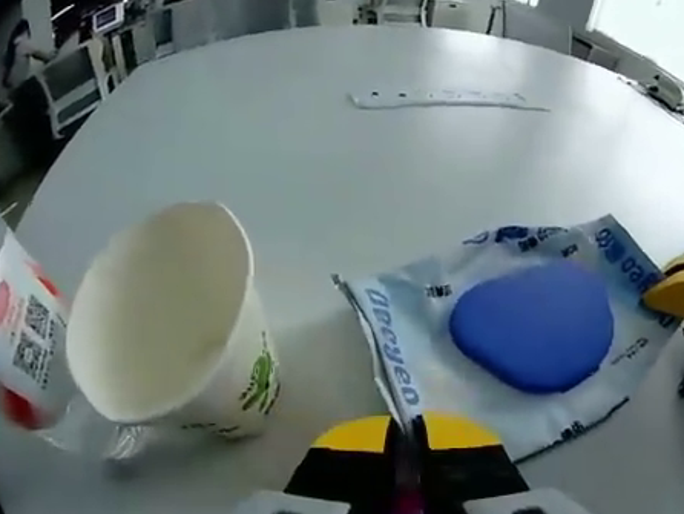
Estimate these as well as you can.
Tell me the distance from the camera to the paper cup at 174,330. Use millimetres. 124
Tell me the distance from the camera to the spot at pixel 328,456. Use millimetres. 82
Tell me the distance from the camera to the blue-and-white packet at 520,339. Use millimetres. 138
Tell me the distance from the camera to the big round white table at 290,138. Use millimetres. 286
